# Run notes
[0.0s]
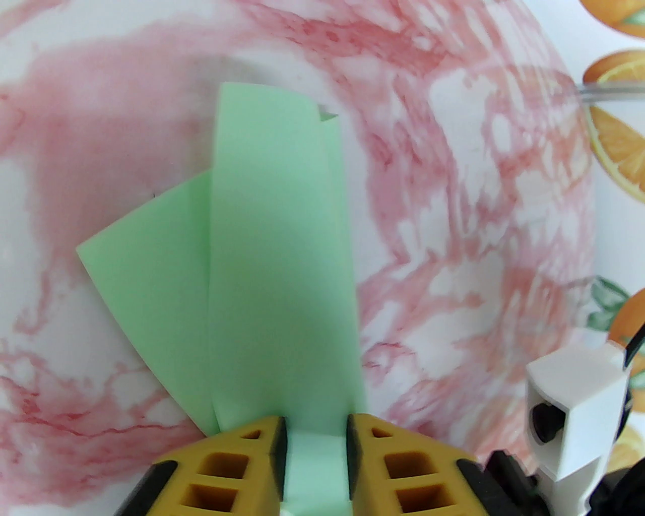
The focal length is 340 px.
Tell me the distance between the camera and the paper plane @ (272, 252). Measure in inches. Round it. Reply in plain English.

Depth: 3 inches.

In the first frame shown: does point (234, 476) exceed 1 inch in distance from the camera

yes

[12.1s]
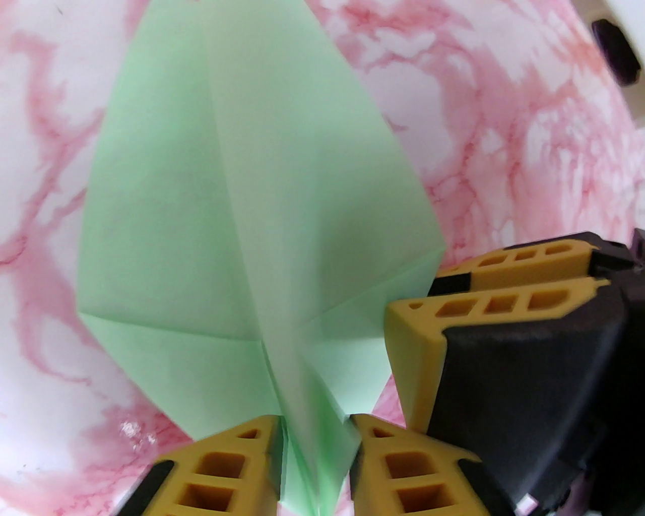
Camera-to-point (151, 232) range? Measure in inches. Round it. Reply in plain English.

Approximately 3 inches.

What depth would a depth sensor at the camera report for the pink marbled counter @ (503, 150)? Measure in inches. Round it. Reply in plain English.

I'd estimate 5 inches.

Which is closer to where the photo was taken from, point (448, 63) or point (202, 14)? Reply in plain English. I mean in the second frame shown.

That's point (202, 14).

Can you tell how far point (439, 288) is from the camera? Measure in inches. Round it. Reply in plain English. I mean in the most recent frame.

4 inches from the camera.

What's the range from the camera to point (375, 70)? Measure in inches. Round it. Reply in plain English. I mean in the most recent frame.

Estimated at 4 inches.

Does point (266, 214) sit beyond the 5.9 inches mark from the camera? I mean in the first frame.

no

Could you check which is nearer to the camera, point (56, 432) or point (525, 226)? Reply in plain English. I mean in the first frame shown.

Point (56, 432) is nearer.

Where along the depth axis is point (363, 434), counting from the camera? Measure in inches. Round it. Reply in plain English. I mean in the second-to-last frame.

Estimated at 3 inches.

